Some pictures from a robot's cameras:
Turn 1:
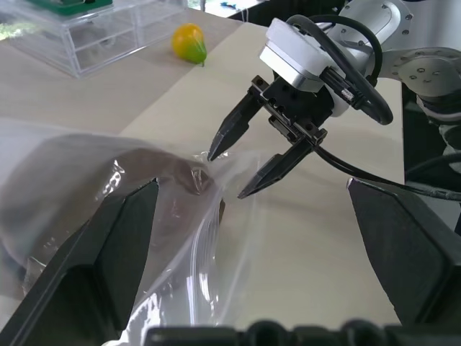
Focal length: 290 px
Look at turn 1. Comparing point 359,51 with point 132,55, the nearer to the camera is point 359,51.
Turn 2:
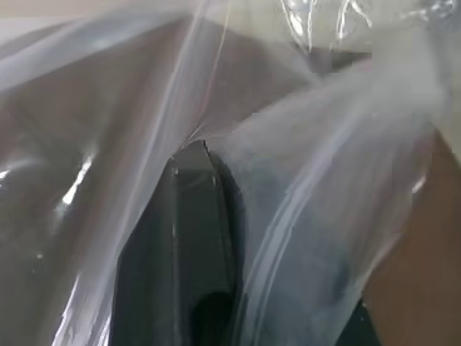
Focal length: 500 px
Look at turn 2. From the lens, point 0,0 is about 26 cm away.
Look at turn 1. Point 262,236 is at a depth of 28 cm.
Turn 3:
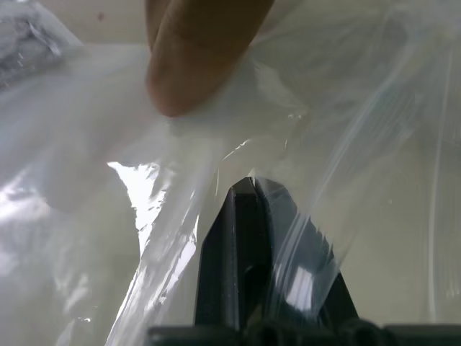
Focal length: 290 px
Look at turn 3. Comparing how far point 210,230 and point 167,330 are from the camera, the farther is point 210,230.
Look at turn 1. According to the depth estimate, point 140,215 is 8 cm from the camera.
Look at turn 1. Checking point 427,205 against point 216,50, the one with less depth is point 427,205.
